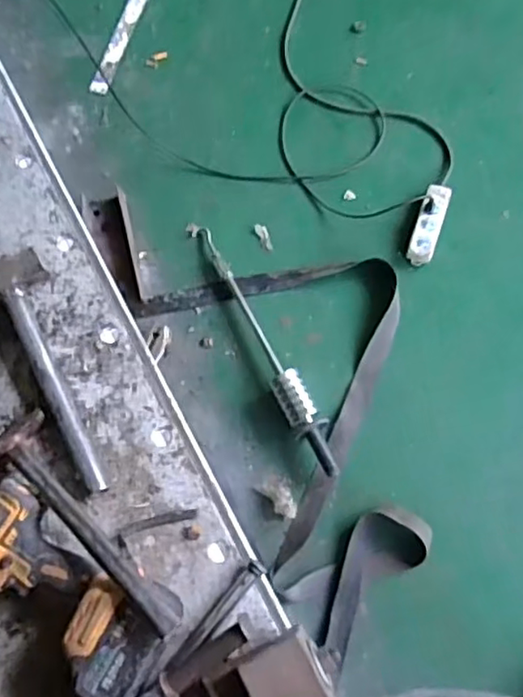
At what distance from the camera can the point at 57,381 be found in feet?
2.422

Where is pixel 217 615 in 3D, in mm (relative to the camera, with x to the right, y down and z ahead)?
(-47, 287, 661)

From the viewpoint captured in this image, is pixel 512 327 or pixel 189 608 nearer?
pixel 189 608

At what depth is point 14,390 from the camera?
771 mm

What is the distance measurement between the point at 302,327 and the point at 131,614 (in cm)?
79.2

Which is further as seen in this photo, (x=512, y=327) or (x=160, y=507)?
(x=512, y=327)

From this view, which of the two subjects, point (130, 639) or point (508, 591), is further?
point (508, 591)

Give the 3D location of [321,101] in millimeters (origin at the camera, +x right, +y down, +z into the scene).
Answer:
(145, -593, 1485)

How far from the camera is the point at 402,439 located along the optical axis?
3.910 feet

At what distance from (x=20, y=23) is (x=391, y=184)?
3.355 ft

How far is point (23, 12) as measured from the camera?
1.562 m

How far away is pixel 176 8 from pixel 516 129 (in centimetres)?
92.4

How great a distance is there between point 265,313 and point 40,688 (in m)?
0.832

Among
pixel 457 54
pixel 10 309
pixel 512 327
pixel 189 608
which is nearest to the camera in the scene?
pixel 189 608

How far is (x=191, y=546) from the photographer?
68.6 cm

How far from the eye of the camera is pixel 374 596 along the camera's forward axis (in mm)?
1140

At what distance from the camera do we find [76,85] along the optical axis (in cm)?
157.4

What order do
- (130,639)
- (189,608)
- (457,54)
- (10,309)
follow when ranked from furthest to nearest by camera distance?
(457,54) > (10,309) > (189,608) > (130,639)

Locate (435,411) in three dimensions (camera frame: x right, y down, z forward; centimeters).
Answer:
(33.9, 12.3, 119.7)

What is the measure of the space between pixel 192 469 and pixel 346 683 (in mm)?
642

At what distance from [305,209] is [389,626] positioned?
876 mm

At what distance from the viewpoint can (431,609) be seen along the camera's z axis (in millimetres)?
1111

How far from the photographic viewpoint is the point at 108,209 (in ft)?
4.762
